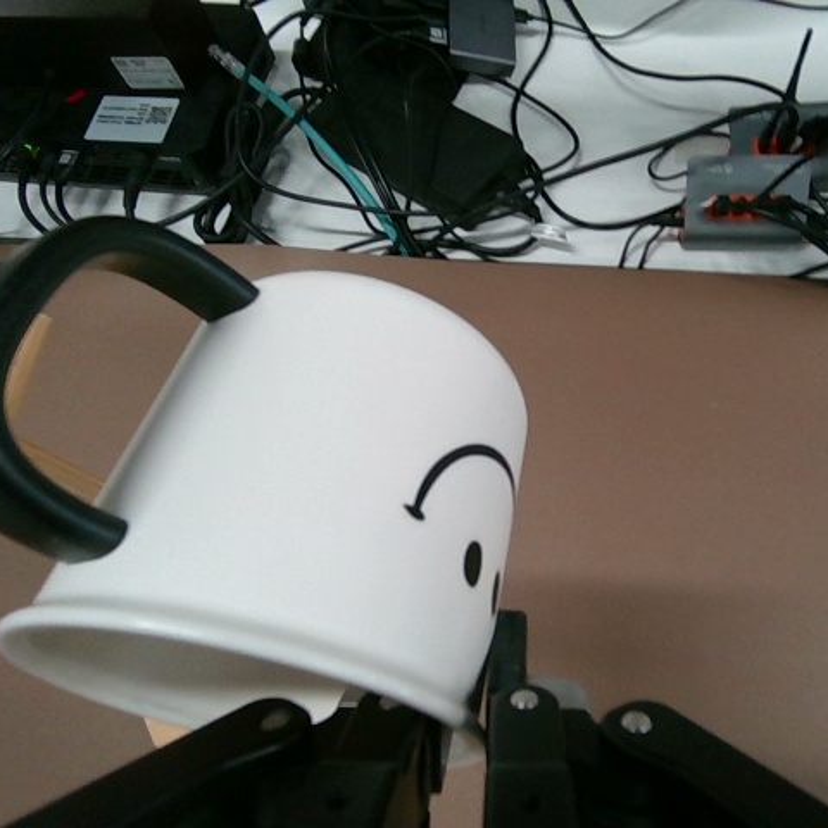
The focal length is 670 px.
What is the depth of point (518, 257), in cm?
54.7
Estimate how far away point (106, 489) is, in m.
0.122
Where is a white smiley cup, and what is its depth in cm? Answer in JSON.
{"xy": [294, 535], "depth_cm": 11.1}
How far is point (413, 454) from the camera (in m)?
0.130
